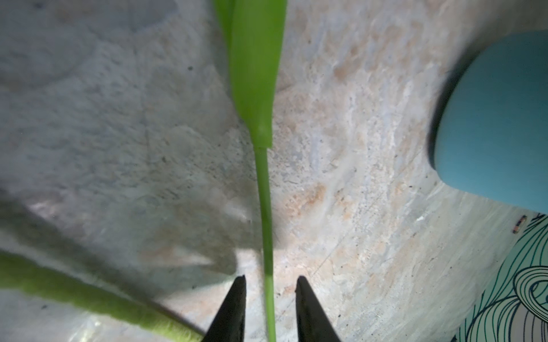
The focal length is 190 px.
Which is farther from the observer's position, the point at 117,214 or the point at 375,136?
the point at 375,136

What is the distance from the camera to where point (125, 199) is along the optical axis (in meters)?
0.069

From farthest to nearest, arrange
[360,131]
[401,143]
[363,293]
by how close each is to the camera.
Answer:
[363,293] > [401,143] > [360,131]

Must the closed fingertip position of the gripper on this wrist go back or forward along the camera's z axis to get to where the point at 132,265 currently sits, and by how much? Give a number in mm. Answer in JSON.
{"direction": "back", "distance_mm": 17}

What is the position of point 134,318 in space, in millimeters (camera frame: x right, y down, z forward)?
(-56, 56, 79)

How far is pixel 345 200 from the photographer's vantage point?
0.407ft

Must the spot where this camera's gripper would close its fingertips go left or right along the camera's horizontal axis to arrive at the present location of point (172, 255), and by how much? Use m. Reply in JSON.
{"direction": "left", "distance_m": 0.043}

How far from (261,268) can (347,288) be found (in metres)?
0.097

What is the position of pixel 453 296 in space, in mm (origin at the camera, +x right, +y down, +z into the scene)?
(339, 210, 353)

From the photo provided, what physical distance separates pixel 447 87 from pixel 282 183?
13.5cm

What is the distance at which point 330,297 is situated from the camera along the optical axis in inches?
6.14

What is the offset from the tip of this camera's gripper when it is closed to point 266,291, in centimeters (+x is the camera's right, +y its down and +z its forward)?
(-0.2, 1.3, 1.7)

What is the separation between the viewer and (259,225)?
0.099 meters

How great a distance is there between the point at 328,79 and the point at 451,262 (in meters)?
0.340

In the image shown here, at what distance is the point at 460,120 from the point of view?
11.9cm

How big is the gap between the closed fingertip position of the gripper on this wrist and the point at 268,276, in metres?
0.013

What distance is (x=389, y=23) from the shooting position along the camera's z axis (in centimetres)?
9.4

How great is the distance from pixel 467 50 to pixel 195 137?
0.593ft

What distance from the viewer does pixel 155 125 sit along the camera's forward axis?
0.216 ft

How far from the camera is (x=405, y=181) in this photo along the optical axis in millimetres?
148

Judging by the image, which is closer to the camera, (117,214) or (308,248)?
(117,214)

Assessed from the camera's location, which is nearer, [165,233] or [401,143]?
[165,233]

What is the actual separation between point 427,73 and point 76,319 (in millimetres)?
211

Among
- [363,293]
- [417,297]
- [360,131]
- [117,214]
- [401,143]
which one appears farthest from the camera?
[417,297]

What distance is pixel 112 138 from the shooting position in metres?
0.062

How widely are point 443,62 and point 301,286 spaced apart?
6.01 inches

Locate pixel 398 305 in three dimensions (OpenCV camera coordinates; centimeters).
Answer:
(15.6, 15.0, 23.3)
